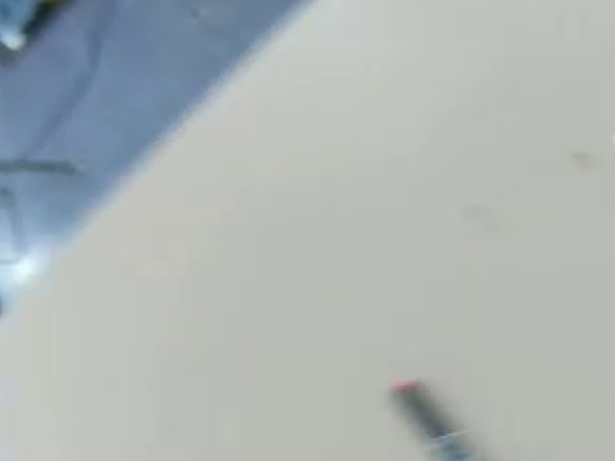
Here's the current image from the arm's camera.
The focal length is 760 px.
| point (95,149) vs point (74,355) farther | point (95,149) |
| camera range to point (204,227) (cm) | 41.6 |
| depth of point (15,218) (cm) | 176.7 |
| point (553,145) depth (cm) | 35.3 |
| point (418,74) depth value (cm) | 39.6 |
